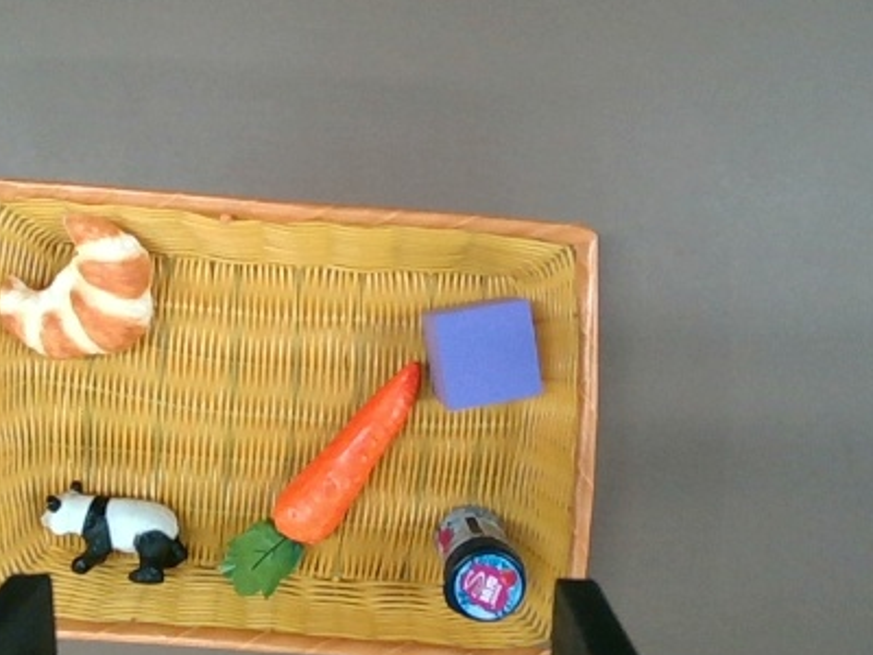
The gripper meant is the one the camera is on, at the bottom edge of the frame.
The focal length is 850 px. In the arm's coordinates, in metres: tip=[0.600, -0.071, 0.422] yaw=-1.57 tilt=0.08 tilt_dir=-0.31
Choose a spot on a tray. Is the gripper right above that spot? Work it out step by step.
Tray: pixel (289, 304)
Going straight down, the gripper lands at: (327, 394)
Error right in the picture ≈ -0.025 m
Error up in the picture ≈ 0.062 m
Picture right, in the arm's axes = (cos(yaw), sin(yaw)) = (cos(-1.57), sin(-1.57)) = (0.001, -1.000)
Picture up, in the arm's axes = (-sin(yaw), cos(yaw)) = (1.000, 0.001)
Move = error right × picture right + error up × picture up = -0.025 × (0.001, -1.000) + 0.062 × (1.000, 0.001) = (0.062, 0.025) m
Target = tip + move = (0.600, -0.071) + (0.062, 0.025) = (0.662, -0.046) m
Length of the move = √(0.062² + 0.025²) = 0.067 m
Lined up (within 0.02 m)? 0.067 ≥ 0.02, so no
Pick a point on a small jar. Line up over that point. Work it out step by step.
Small jar: pixel (487, 584)
Going straight down, the gripper lands at: (327, 394)
Error right in the picture ≈ 0.094 m
Error up in the picture ≈ -0.105 m
Picture right, in the arm's axes = (cos(yaw), sin(yaw)) = (cos(-1.57), sin(-1.57)) = (0.001, -1.000)
Picture up, in the arm's axes = (-sin(yaw), cos(yaw)) = (1.000, 0.001)
Move = error right × picture right + error up × picture up = 0.094 × (0.001, -1.000) + (-0.105) × (1.000, 0.001) = (-0.105, -0.094) m
Target = tip + move = (0.600, -0.071) + (-0.105, -0.094) = (0.495, -0.165) m
Length of the move = √((-0.105)² + (-0.094)²) = 0.141 m
Lined up to begin with (within 0.02 m)? 0.141 ≥ 0.02, so no
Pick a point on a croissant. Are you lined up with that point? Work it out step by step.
Croissant: pixel (94, 308)
Going straight down, the gripper lands at: (327, 394)
Error right in the picture ≈ -0.144 m
Error up in the picture ≈ 0.062 m
Picture right, in the arm's axes = (cos(yaw), sin(yaw)) = (cos(-1.57), sin(-1.57)) = (0.001, -1.000)
Picture up, in the arm's axes = (-sin(yaw), cos(yaw)) = (1.000, 0.001)
Move = error right × picture right + error up × picture up = -0.144 × (0.001, -1.000) + 0.062 × (1.000, 0.001) = (0.062, 0.144) m
Target = tip + move = (0.600, -0.071) + (0.062, 0.144) = (0.662, 0.073) m
Length of the move = √(0.062² + 0.144²) = 0.157 m
Lined up (within 0.02 m)? 0.157 ≥ 0.02, so no
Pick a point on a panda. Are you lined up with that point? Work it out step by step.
Panda: pixel (134, 527)
Going straight down, the gripper lands at: (327, 394)
Error right in the picture ≈ -0.127 m
Error up in the picture ≈ -0.081 m
Picture right, in the arm's axes = (cos(yaw), sin(yaw)) = (cos(-1.57), sin(-1.57)) = (0.001, -1.000)
Picture up, in the arm's axes = (-sin(yaw), cos(yaw)) = (1.000, 0.001)
Move = error right × picture right + error up × picture up = -0.127 × (0.001, -1.000) + (-0.081) × (1.000, 0.001) = (-0.081, 0.127) m
Target = tip + move = (0.600, -0.071) + (-0.081, 0.127) = (0.519, 0.056) m
Length of the move = √((-0.081)² + 0.127²) = 0.151 m
Lined up (within 0.02 m)? 0.151 ≥ 0.02, so no
